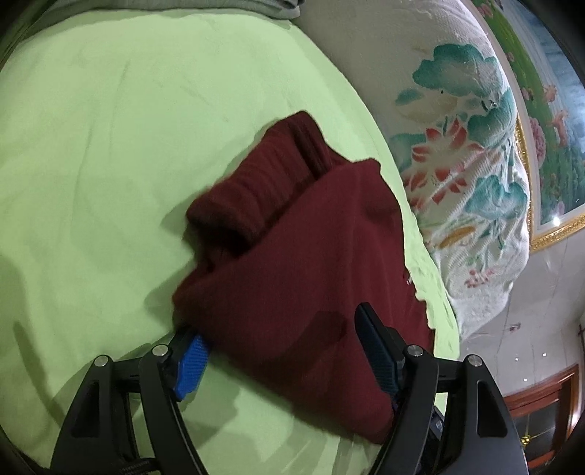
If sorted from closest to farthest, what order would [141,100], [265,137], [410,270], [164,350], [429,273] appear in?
1. [164,350]
2. [141,100]
3. [265,137]
4. [410,270]
5. [429,273]

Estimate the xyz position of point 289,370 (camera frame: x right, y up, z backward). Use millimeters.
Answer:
(2, -65, -106)

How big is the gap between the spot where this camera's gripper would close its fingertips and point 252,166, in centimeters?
8.7

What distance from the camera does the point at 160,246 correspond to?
94mm

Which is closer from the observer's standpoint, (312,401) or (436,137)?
(312,401)

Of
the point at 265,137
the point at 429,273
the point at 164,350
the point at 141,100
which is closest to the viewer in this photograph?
the point at 164,350

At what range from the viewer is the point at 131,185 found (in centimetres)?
8.5

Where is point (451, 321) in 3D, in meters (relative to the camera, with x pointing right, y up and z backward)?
(0.616, -0.284, -0.652)

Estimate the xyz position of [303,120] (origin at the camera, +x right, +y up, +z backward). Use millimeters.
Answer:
(15, 111, -179)

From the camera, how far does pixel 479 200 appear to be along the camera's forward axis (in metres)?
0.416

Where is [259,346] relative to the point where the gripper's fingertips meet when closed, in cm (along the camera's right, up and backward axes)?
(-1.3, -1.3, 3.0)

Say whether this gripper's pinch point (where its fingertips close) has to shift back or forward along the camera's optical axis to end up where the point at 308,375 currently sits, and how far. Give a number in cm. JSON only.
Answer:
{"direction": "back", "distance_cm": 2.2}

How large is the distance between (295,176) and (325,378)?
0.445ft

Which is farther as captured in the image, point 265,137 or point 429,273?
point 429,273

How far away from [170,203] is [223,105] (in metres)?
0.092

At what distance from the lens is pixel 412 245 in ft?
1.318

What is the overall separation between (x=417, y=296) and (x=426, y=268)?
0.462ft

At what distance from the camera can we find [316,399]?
11.2 centimetres

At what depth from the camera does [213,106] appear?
5.24 inches

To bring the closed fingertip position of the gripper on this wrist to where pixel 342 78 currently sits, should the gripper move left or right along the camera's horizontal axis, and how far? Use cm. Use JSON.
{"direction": "right", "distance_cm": 10.5}

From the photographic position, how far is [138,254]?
3.31 inches

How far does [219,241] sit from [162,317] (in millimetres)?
49

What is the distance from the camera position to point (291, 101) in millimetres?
208

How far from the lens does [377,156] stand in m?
0.351

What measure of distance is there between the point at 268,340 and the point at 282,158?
0.121 metres

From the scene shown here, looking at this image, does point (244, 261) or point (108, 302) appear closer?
point (108, 302)

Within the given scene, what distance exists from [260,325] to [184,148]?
0.336 ft
